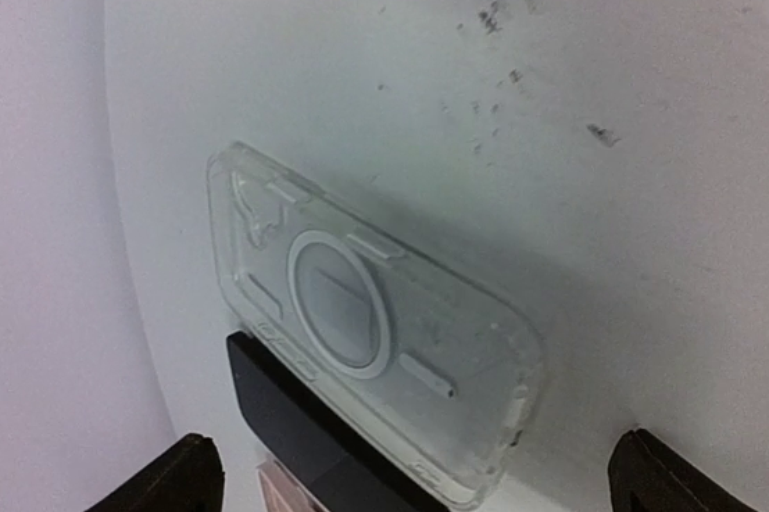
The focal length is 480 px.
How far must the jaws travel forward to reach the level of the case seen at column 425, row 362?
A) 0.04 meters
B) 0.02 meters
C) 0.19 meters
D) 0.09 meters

A

